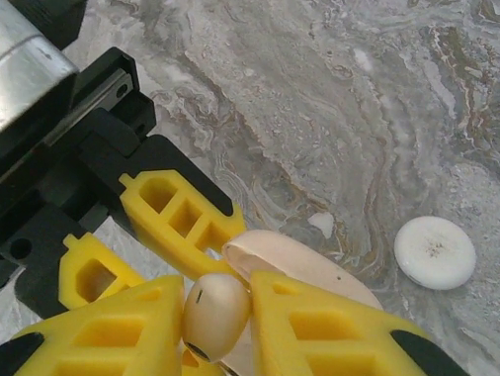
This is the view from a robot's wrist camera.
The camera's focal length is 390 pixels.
- lens-to-small white round disc distance: 10.1 inches
- the round cream earbud at 216,312 span across: 0.6 inches
- estimated depth of the round cream earbud at 216,312: 3.3 inches
